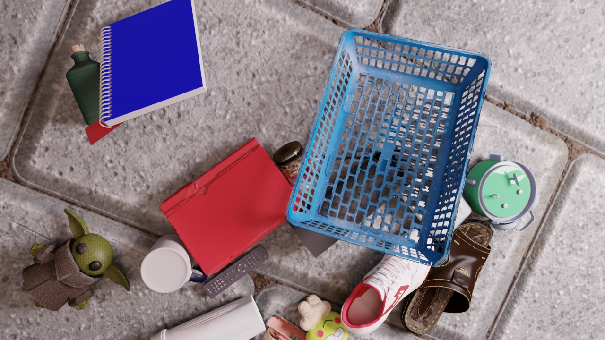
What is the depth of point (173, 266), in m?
0.73
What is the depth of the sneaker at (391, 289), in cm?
81.3
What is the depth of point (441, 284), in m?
0.82
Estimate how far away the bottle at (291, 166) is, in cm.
79.2
